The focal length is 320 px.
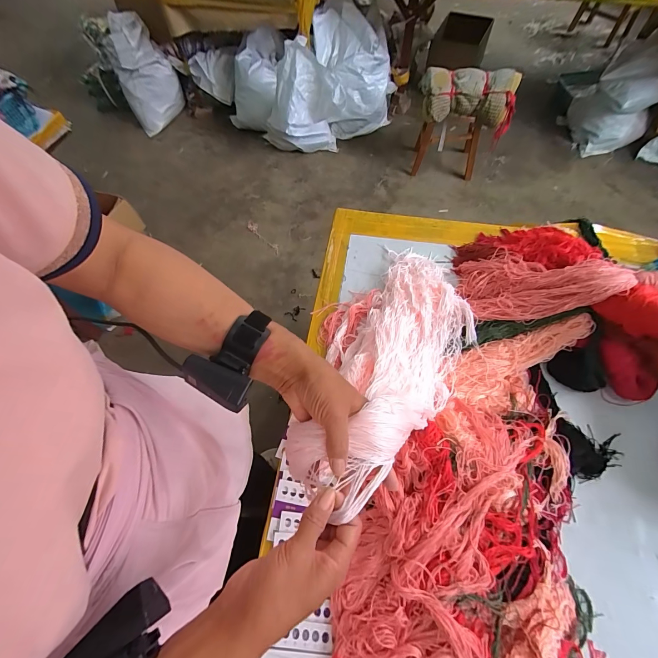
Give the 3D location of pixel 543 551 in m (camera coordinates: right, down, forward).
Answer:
(0.302, 0.312, 0.454)

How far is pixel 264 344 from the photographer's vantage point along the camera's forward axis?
1.073 feet

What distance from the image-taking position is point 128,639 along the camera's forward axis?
22.2 cm

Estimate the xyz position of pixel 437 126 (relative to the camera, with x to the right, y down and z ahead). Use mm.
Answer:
(540, -1012, 1614)

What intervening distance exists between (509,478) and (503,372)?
19.2 centimetres

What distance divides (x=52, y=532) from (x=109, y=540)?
0.365ft

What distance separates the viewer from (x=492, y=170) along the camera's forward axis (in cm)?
187.4

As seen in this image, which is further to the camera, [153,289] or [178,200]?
[178,200]

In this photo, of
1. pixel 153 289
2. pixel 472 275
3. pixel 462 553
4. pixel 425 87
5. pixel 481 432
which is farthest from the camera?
pixel 425 87

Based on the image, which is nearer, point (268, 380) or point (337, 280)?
point (268, 380)

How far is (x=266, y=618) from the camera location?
237 millimetres

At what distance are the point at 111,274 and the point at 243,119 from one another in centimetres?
214.5

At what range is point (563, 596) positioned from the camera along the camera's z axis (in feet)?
1.466

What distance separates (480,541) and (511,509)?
0.200 feet

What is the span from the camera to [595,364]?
56.3 cm

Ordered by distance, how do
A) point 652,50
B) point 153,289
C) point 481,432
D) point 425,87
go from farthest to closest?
point 652,50 > point 425,87 > point 481,432 > point 153,289

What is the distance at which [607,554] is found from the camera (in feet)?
1.594

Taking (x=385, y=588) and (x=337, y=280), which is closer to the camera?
(x=385, y=588)

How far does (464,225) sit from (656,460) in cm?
56.5

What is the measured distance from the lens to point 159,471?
1.021ft

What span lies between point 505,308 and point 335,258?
1.194 feet

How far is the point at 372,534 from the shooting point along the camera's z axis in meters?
0.473

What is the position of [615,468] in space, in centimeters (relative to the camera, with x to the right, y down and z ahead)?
(47.0, 23.0, 53.0)
